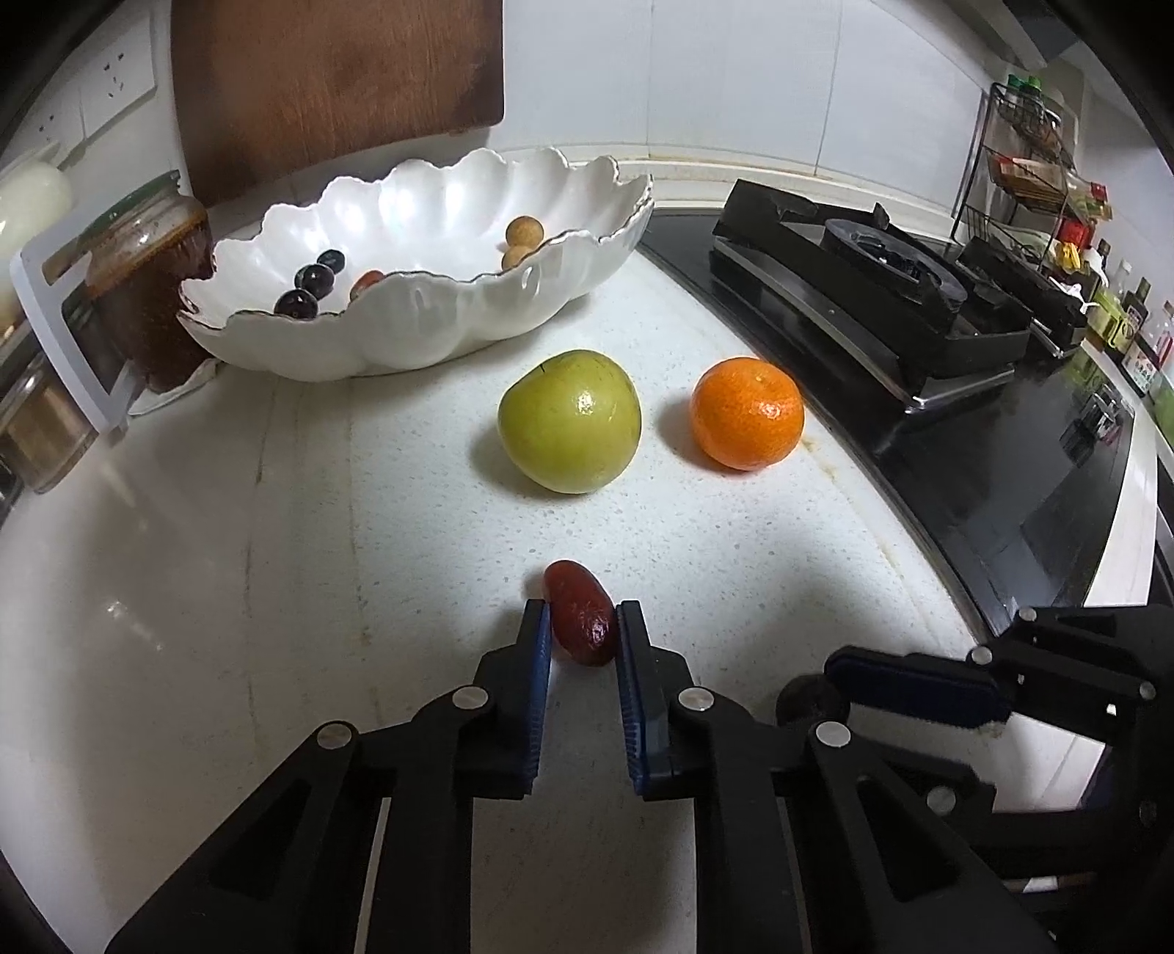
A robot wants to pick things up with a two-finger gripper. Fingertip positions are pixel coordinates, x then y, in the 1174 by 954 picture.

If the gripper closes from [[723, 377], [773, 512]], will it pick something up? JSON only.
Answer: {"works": true}

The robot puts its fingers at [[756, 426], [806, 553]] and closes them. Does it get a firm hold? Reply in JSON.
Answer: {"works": false, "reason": "finger_hits_object"}

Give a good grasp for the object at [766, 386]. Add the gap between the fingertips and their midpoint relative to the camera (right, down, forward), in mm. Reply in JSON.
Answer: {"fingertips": [[636, 401], [840, 468]], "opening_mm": 89, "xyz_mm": [64, -26, 170]}

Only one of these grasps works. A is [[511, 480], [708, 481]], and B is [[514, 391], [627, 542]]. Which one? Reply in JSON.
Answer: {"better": "B", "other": "slips"}

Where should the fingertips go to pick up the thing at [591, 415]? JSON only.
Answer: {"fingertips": [[476, 450], [665, 456]]}

